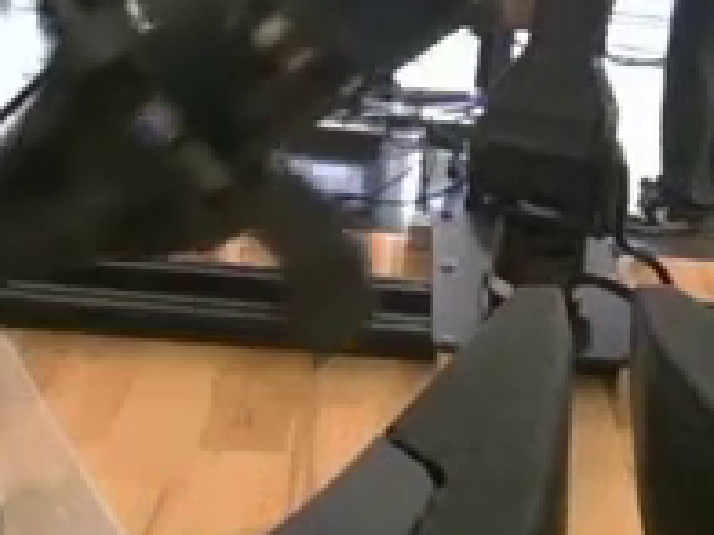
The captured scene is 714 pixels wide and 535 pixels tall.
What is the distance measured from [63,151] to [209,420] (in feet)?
0.982

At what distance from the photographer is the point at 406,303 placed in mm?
757

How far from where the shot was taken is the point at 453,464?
7.2 cm

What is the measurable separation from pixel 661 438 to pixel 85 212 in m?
0.307

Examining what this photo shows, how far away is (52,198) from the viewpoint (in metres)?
0.378

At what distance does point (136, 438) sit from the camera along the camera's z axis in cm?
62.9

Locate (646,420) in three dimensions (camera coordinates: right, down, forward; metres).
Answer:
(0.024, 0.012, 0.095)

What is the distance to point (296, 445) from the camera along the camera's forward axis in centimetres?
63.1

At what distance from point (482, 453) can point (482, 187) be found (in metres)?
0.609

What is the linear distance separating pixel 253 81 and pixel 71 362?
1.172 ft

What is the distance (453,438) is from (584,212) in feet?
1.988

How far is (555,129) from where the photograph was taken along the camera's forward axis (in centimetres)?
64.7

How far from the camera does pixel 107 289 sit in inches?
29.73

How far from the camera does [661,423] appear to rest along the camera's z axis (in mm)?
91

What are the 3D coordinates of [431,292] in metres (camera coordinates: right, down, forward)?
(0.050, 0.015, 0.757)

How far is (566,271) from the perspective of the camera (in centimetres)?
69.3

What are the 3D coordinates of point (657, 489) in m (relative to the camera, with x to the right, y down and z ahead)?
(0.024, 0.017, 0.093)

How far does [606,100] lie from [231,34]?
325mm
